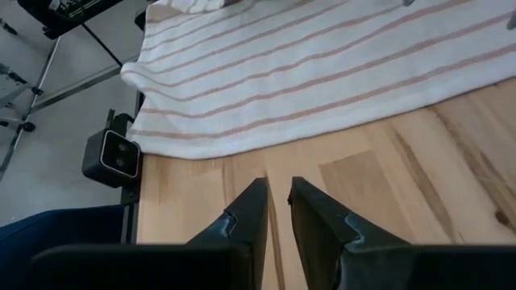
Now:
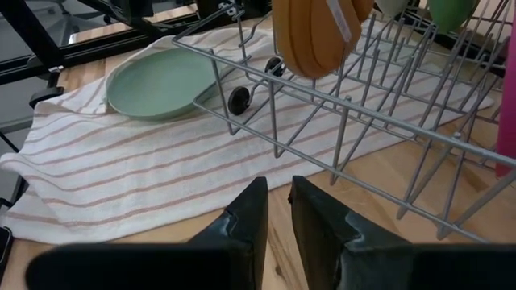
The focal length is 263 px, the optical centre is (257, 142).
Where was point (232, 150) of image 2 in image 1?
[388, 38]
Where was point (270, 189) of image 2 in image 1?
[462, 92]
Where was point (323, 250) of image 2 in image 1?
on the gripper
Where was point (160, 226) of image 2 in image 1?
[294, 141]
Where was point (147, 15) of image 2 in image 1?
out of view
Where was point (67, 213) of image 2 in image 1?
[186, 124]
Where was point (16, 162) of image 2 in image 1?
[133, 73]
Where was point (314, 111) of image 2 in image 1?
out of view
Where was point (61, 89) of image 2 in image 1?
out of view
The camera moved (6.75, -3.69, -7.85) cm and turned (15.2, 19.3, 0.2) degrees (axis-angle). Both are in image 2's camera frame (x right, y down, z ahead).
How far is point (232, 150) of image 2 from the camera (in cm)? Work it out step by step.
Match in image 1: (388, 38)
Lens distortion: small
Corrected for the turn = (388, 38) rotated by (-15.2, -19.3, -0.2) degrees = (285, 119)
Disparity in x = 285 - 232 = 53 px
Pixels from centre = 285 - 257 = 28 px
Depth = (focal length * move right - pixels from centre * move ahead) / disparity = (263 * 6.75 - 28 * (-7.85)) / 53 = (1775.25 - (-219.8)) / 53 = 1995.05 / 53 = 37.6 cm
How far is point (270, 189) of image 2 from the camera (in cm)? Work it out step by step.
Match in image 1: (462, 92)
Lens distortion: small
Corrected for the turn = (462, 92) rotated by (-15.2, -19.3, -0.2) degrees = (344, 165)
Disparity in x = 344 - 270 = 74 px
Pixels from centre = 344 - 257 = 87 px
Depth = (focal length * move right - pixels from centre * move ahead) / disparity = (263 * 6.75 - 87 * (-7.85)) / 74 = (1775.25 - (-682.95)) / 74 = 2458.2 / 74 = 33.2 cm
